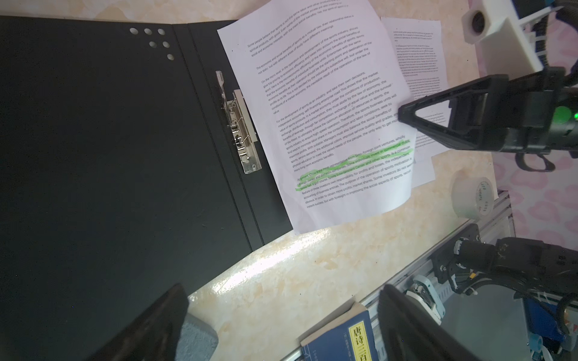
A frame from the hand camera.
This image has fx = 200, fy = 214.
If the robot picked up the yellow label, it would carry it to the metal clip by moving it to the left in the frame.
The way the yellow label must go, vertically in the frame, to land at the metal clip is up.
